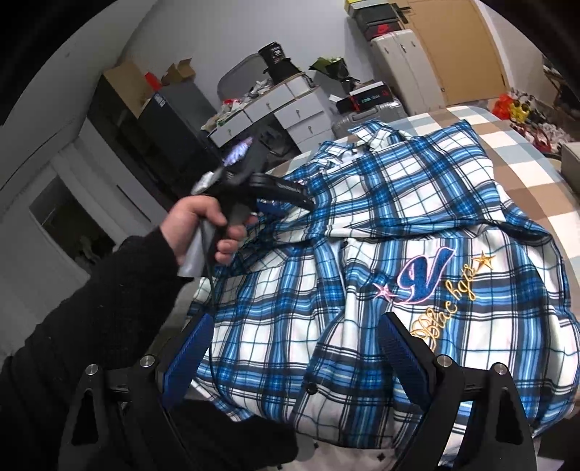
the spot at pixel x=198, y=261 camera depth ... 10 in.
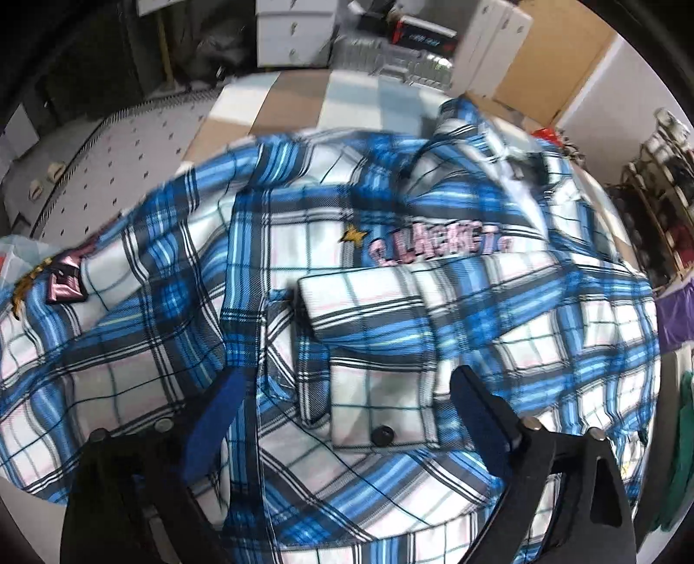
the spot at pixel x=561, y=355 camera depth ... 5 in.
